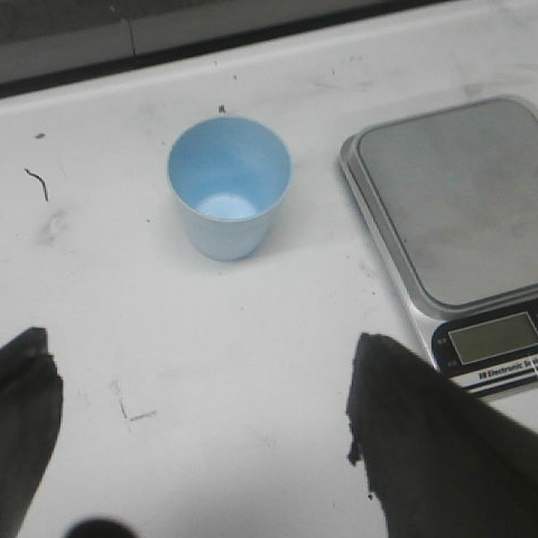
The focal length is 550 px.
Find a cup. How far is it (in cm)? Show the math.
Location: (228, 165)
Opposite edges: (212, 119), (255, 247)
Size in pixels = √((255 - 212)² + (247 - 119)²) = 135 px
Real size ≈ 8.9 cm
Depth = focal length × real size / size in pixels = 550 × 8.9 / 135 = 36.3 cm
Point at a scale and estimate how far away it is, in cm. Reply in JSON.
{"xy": [460, 187], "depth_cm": 36.7}
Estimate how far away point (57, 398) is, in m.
0.113
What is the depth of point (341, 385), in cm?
35.1
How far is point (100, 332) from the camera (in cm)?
36.6
